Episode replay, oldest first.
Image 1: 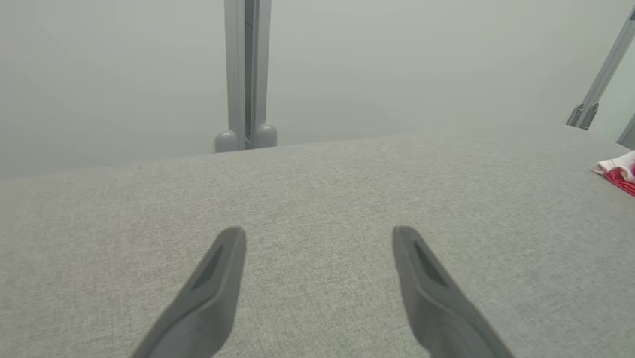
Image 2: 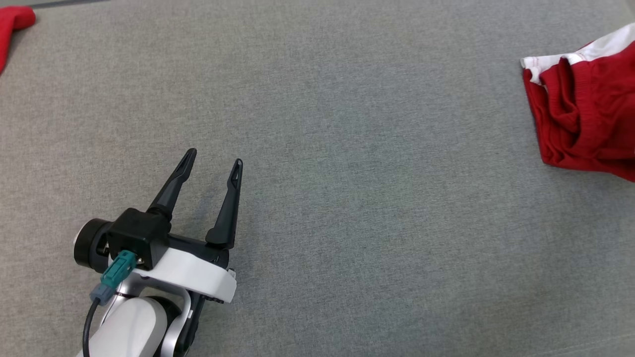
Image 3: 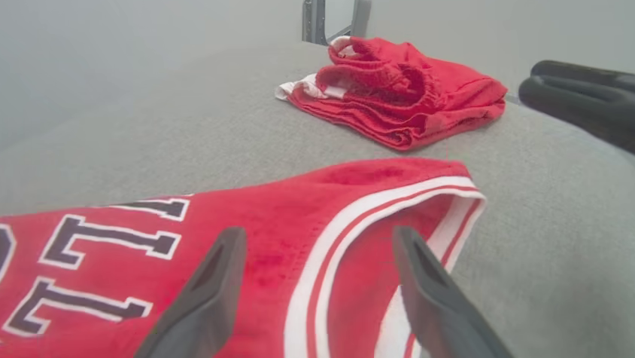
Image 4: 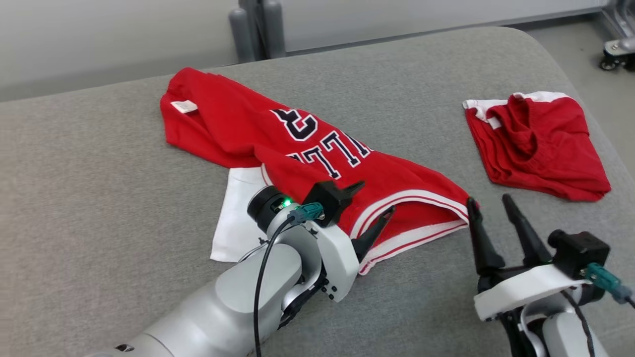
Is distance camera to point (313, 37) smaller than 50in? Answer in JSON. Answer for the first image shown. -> {"value": true}
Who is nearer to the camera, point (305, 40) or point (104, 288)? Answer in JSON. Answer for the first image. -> {"value": "point (104, 288)"}
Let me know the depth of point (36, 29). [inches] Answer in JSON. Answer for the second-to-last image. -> {"value_in": 20.3}
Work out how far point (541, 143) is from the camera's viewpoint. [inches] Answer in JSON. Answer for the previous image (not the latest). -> {"value_in": 13.3}
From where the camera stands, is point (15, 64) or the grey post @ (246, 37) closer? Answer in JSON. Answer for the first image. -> {"value": "point (15, 64)"}
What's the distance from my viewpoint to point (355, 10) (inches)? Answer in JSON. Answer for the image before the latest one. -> {"value_in": 40.0}
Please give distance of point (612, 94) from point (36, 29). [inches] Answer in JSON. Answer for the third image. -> {"value_in": 25.8}
